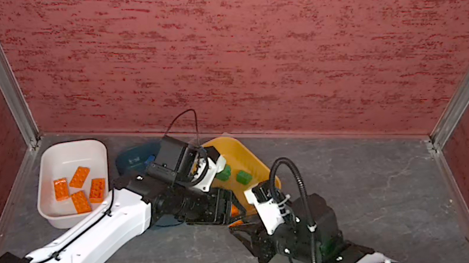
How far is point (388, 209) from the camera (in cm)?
107.9
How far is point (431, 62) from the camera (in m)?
1.073
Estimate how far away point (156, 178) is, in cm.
69.3
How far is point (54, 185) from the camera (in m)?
1.118
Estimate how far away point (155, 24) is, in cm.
98.9
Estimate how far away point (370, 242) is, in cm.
103.1
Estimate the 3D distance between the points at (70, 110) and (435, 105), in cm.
102.2
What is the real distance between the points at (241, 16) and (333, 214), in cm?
53.3
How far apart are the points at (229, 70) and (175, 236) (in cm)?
44.4
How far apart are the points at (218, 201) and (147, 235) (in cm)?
33.9
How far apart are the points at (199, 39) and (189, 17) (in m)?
0.061
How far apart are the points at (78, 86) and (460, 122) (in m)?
1.052
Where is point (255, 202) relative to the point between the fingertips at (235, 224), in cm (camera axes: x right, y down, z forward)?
3.2, -5.1, -9.5
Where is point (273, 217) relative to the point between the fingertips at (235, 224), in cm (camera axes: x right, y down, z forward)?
6.4, -2.3, -9.1
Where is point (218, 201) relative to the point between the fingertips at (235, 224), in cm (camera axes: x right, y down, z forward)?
-3.6, -5.3, -10.6
